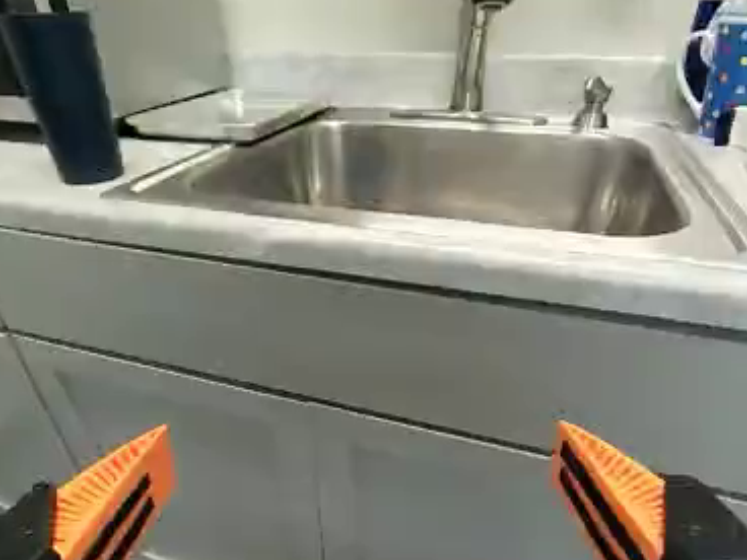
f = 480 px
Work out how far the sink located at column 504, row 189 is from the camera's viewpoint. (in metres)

About 0.793 m from the camera.

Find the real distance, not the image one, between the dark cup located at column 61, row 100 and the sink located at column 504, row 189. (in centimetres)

Looks like 62.3 cm.

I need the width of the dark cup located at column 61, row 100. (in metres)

Around 0.079 m across.

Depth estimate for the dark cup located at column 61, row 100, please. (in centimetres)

It's roughly 50.2 cm from the lens.

